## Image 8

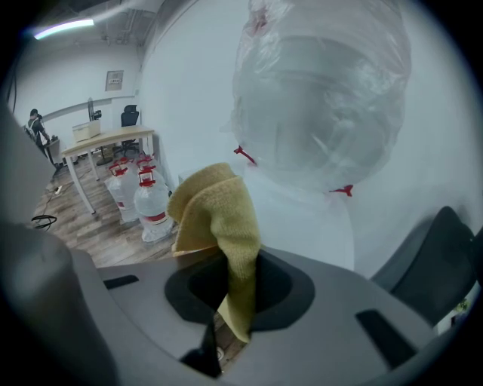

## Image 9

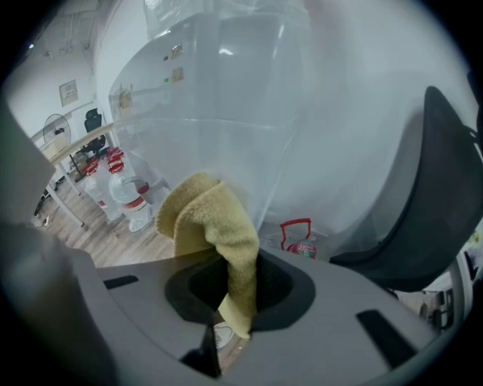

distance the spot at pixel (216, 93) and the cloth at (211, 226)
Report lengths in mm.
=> Measured point to point, the spot at pixel (216, 93) and the cloth at (211, 226) are 375 mm apart.
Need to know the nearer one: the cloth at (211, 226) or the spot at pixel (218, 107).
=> Of the two, the cloth at (211, 226) and the spot at pixel (218, 107), the one nearest the camera is the cloth at (211, 226).
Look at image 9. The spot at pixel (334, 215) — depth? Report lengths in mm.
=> Looking through the camera, the spot at pixel (334, 215) is about 333 mm away.
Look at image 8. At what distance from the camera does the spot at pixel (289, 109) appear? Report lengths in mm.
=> Along the camera's viewing axis, the spot at pixel (289, 109) is 99 mm out.
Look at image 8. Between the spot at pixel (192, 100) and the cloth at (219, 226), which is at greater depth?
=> Of the spot at pixel (192, 100) and the cloth at (219, 226), the one with the larger depth is the spot at pixel (192, 100).
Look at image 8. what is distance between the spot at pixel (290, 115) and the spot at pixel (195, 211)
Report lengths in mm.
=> The segment joining the spot at pixel (290, 115) and the spot at pixel (195, 211) has a length of 129 mm.
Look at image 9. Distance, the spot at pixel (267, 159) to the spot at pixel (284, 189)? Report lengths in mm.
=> The spot at pixel (267, 159) and the spot at pixel (284, 189) sit about 114 mm from each other.
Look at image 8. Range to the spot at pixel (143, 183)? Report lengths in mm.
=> The camera's distance to the spot at pixel (143, 183) comes out to 615 mm.
